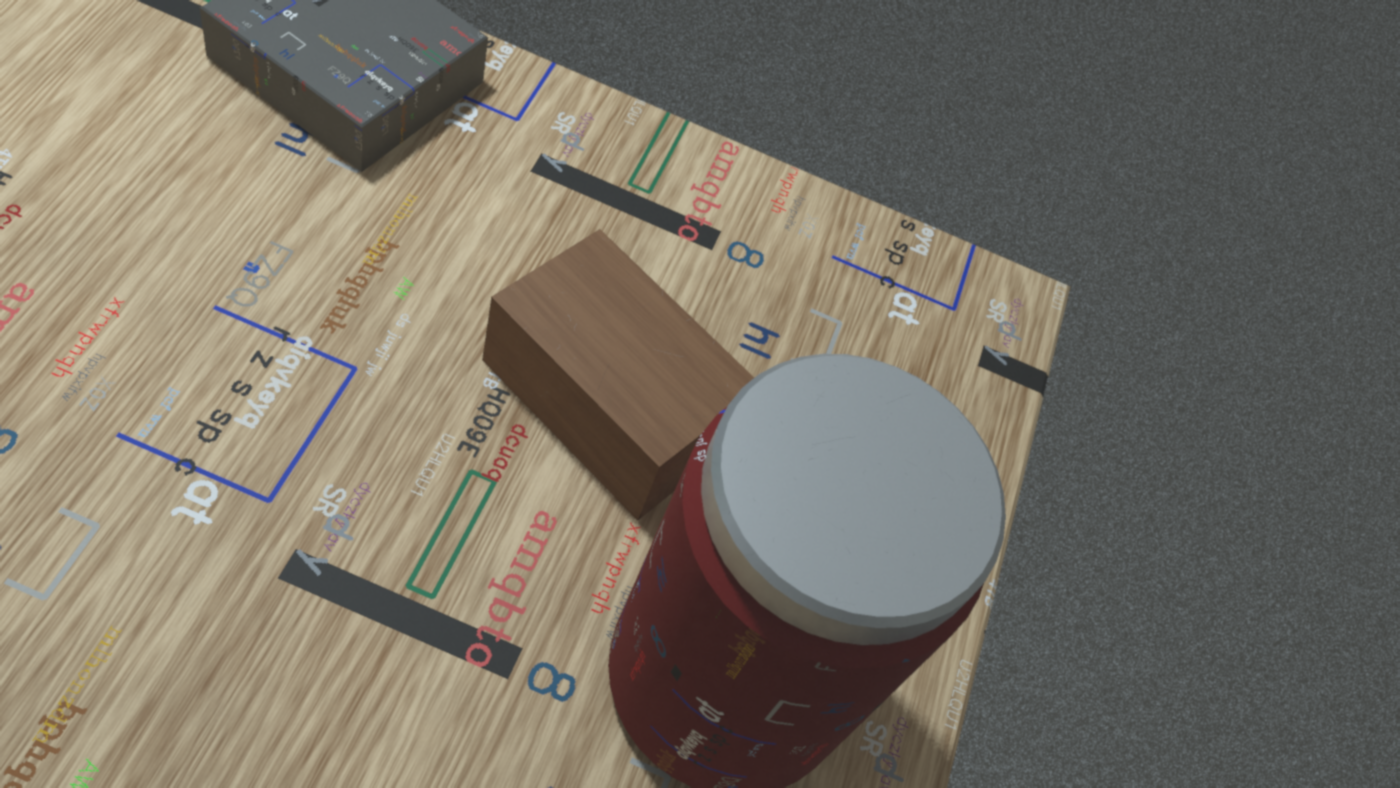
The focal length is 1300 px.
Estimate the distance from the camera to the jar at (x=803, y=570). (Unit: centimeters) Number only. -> 30.5
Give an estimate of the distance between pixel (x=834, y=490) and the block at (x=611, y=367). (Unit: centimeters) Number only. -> 14.8
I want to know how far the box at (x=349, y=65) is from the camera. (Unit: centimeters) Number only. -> 51.3
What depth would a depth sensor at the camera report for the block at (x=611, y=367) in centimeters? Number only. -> 44.9
